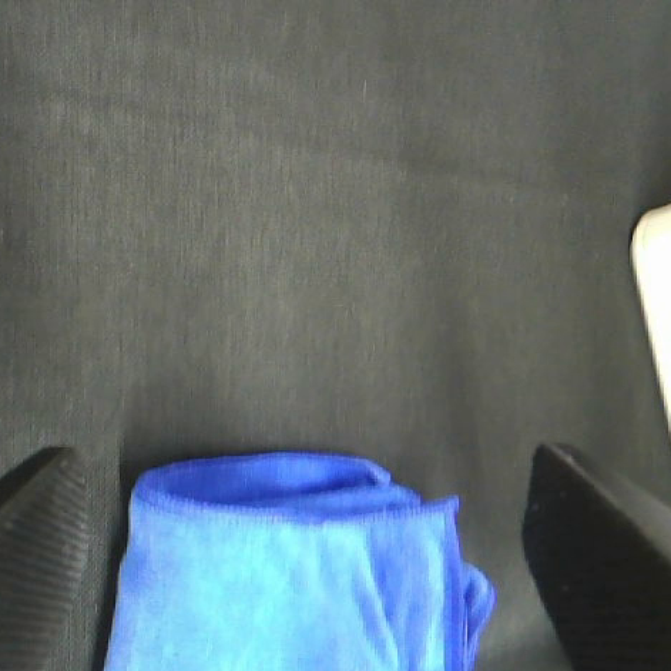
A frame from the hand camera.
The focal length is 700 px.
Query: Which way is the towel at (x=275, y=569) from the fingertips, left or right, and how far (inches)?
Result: 0.4 in left
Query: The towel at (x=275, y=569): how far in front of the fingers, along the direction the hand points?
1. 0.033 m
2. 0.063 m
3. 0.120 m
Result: 3.
